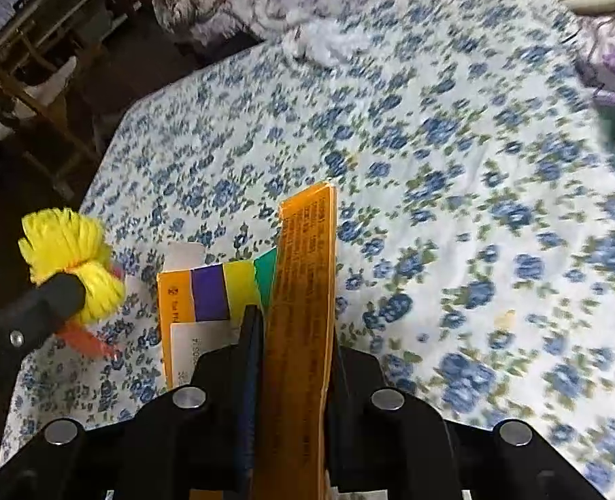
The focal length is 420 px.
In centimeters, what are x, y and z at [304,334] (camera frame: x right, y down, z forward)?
(-0.1, 2.1, 10.2)

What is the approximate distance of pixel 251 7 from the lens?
0.960m

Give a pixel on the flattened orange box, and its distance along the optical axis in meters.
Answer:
(298, 336), 0.102 meters

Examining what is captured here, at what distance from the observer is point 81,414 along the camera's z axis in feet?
0.885

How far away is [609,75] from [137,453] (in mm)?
520

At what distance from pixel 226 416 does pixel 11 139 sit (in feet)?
5.629

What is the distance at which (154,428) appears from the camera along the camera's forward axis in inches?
2.73

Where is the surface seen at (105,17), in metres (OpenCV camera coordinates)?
(-1.616, -1.833, 2.688)

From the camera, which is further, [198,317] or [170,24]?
[170,24]

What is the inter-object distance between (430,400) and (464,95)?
0.195 m

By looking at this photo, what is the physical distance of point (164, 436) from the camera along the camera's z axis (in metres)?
0.068

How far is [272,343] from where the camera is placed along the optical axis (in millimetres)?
105

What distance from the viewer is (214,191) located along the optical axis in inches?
12.80

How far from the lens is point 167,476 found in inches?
2.32

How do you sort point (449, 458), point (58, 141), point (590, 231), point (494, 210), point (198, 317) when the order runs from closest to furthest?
point (449, 458) < point (198, 317) < point (590, 231) < point (494, 210) < point (58, 141)

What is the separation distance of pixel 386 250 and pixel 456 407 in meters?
0.094

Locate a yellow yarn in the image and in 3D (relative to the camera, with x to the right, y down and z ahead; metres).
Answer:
(70,257), at (-0.099, 0.005, 0.156)

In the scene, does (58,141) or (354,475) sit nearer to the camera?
(354,475)

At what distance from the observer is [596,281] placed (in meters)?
0.162
